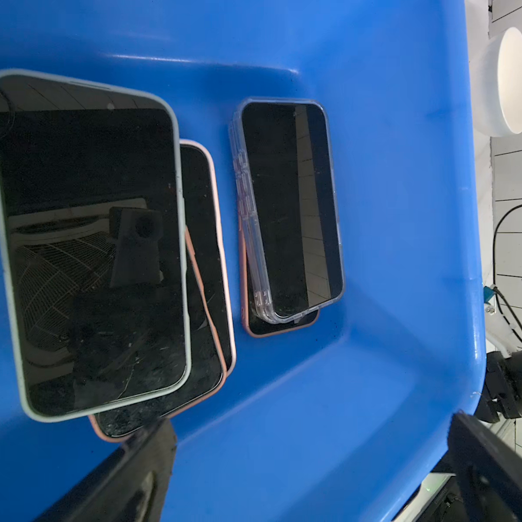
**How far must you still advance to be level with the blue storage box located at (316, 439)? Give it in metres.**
0.074 m.

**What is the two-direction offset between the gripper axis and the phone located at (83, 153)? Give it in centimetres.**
Left by 10.5 cm and up by 6.8 cm.

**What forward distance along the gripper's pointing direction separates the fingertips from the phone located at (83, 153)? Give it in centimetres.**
8.7 cm.

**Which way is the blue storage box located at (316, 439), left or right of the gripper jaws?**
Right.

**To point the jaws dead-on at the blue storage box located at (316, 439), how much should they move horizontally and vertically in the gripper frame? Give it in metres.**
Right by 0.012 m and down by 0.118 m.

